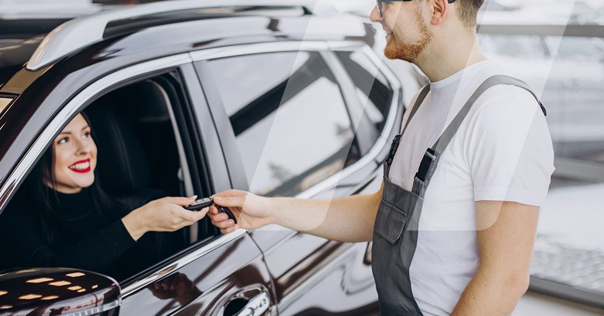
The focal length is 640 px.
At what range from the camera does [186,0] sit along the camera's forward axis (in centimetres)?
180

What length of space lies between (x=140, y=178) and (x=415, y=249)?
2.87 feet

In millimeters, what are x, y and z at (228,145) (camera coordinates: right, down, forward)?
(-184, -30, 1581)

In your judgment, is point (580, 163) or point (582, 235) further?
point (582, 235)

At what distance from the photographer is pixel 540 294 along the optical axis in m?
4.17

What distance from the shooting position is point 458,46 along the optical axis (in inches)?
53.1

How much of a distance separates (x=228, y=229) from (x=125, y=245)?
26 centimetres

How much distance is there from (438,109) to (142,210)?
75cm

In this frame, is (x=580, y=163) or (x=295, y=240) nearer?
(x=295, y=240)

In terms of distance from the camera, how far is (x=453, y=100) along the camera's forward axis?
134 cm

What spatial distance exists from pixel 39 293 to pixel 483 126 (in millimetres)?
834

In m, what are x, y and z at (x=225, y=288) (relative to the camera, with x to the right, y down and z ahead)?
(-0.17, 0.29, 1.39)

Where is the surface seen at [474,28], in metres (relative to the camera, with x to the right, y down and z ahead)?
(0.37, -0.28, 1.37)

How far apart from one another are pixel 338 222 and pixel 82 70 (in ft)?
2.50

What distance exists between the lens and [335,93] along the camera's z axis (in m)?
1.98

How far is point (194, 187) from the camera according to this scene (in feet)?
5.32

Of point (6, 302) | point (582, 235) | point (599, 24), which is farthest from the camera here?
point (582, 235)

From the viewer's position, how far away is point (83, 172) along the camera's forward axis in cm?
174

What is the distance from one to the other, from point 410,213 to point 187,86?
617 mm

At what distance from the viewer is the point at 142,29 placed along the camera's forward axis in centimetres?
147

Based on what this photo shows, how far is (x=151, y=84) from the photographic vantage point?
171 centimetres

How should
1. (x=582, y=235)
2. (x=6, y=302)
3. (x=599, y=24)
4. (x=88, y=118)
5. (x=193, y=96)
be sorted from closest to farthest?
1. (x=6, y=302)
2. (x=193, y=96)
3. (x=88, y=118)
4. (x=599, y=24)
5. (x=582, y=235)

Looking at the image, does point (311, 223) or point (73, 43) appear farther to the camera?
point (311, 223)
